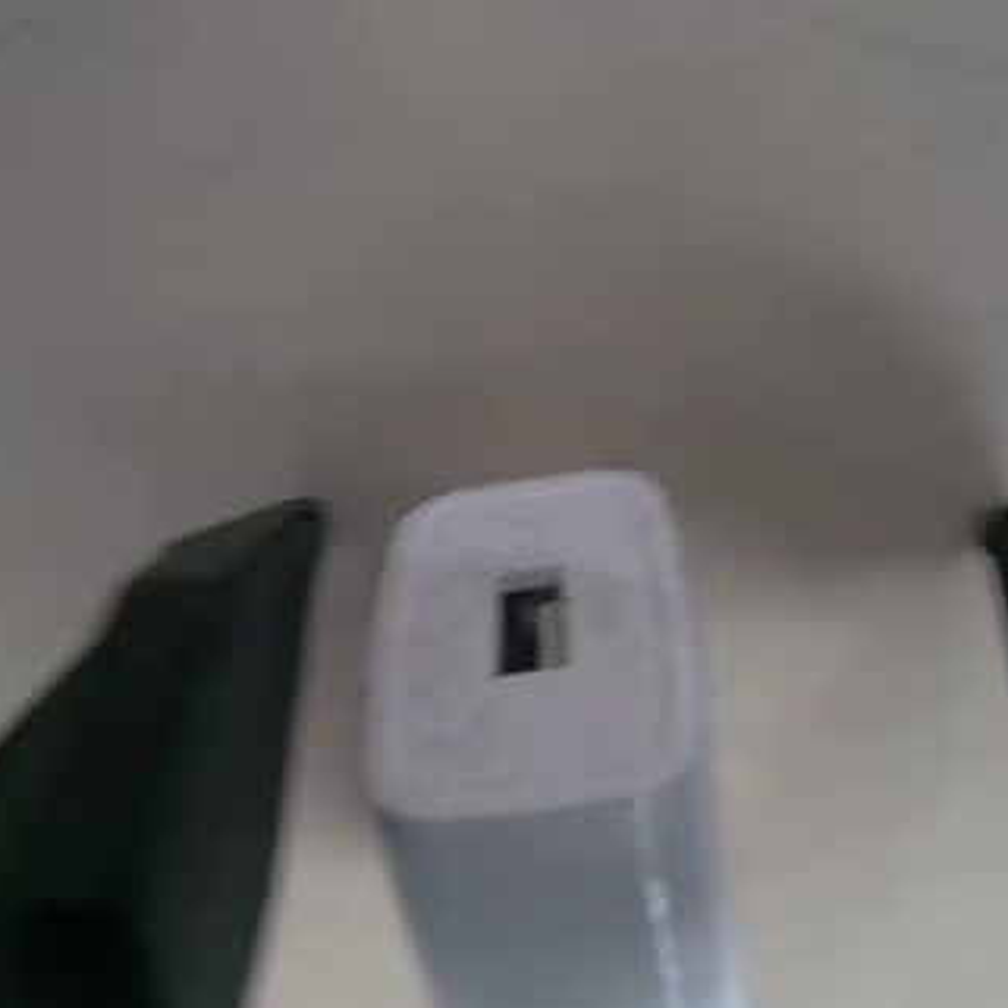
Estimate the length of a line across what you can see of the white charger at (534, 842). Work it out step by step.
Physical size: about 2.2 cm
Opposite edges: (393, 859), (714, 821)
Size in pixels = sqrt((714 - 393)^2 + (859 - 821)^2) = 323 px
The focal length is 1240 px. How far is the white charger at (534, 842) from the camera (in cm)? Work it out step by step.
Distance = focal length * physical size / size in pixels = 1240 * 2.2 / 323 = 8.4 cm
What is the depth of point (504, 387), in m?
0.098
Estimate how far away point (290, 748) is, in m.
0.095
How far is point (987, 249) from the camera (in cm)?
9.4
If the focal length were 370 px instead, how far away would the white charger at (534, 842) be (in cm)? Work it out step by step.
Distance = focal length * physical size / size in pixels = 370 * 2.2 / 323 = 2.5 cm
